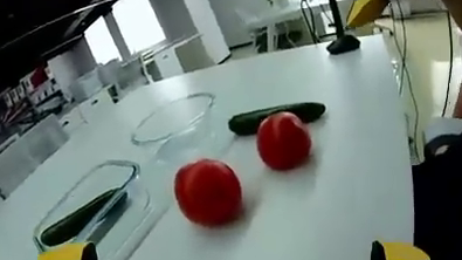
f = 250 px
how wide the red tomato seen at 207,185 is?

7.0 cm.

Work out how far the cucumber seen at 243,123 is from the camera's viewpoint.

39.3 cm.

